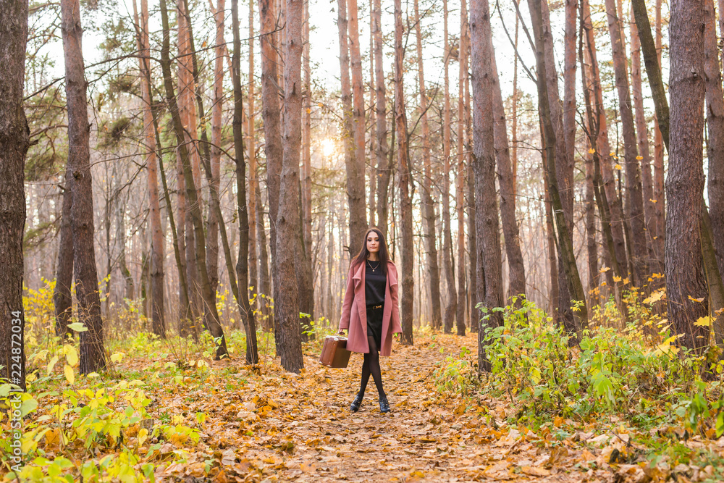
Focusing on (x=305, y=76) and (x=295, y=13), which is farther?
(x=305, y=76)

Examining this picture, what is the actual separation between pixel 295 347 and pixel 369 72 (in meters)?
11.8

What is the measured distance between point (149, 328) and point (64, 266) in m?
7.43

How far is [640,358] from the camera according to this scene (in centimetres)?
399

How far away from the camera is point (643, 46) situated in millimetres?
5410

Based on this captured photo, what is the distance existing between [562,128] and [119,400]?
7.66 m

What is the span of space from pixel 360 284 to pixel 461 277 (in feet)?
32.3

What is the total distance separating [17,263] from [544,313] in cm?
511

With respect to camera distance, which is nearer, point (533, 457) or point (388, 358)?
point (533, 457)

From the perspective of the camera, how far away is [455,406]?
16.7 feet

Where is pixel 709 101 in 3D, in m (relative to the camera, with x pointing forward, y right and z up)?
(6.78, 4.80, 1.93)

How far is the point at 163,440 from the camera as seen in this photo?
3754mm

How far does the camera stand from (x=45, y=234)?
13.0m

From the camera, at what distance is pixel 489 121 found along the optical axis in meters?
6.44

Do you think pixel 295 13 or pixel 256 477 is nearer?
pixel 256 477

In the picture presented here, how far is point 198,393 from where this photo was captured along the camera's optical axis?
18.0ft

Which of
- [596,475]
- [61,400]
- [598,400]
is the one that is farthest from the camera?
[61,400]

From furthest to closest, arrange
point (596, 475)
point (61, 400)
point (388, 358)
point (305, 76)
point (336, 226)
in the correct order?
point (336, 226) → point (305, 76) → point (388, 358) → point (61, 400) → point (596, 475)

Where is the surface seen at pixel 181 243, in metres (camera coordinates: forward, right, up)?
(13.40, -4.93, -0.06)

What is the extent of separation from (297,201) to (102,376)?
343 centimetres

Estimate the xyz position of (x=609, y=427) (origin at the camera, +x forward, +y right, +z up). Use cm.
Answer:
(355, 179, -135)

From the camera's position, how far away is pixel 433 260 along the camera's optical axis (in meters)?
14.3

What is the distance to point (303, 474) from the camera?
3.39 m
